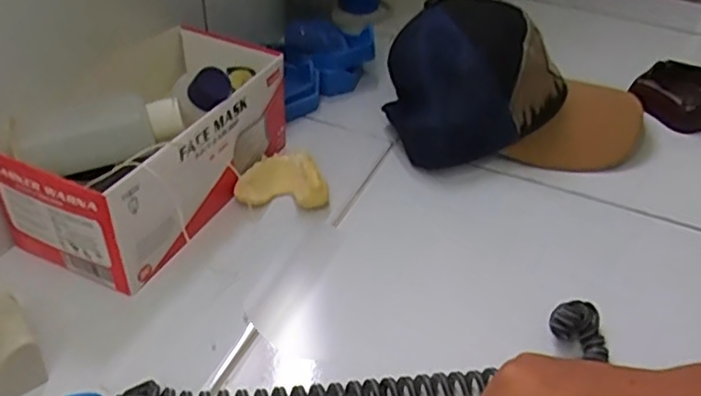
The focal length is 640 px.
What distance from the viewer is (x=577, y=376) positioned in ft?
0.943

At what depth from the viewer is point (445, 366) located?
22.93 inches

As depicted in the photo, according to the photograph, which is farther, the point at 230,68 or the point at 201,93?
the point at 230,68

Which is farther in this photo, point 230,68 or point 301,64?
point 301,64

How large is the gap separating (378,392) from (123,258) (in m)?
0.177

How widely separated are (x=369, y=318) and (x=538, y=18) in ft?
1.772

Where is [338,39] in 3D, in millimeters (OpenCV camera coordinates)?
(-12, -155, 620)

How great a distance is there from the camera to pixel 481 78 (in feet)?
1.673

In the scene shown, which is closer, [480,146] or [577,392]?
[577,392]

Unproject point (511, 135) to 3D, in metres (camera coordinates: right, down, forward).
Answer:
(0.134, -0.052, 0.530)

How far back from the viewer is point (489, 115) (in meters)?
0.519

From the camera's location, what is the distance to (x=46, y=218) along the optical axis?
1.321 feet

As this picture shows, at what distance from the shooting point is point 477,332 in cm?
57.4

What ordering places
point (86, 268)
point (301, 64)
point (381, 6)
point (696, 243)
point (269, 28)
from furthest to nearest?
point (381, 6) > point (269, 28) > point (301, 64) > point (696, 243) > point (86, 268)

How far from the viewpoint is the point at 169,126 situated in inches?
16.95

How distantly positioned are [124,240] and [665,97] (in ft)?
1.677

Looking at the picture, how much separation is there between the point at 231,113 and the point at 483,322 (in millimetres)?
291

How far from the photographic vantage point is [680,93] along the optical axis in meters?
0.621

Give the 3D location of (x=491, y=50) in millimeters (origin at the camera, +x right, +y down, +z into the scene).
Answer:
(115, -120, 516)

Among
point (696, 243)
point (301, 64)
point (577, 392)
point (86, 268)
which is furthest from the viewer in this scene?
point (301, 64)

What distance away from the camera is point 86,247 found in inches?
15.85

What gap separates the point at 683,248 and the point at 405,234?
0.222 metres

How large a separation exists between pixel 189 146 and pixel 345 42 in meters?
0.254
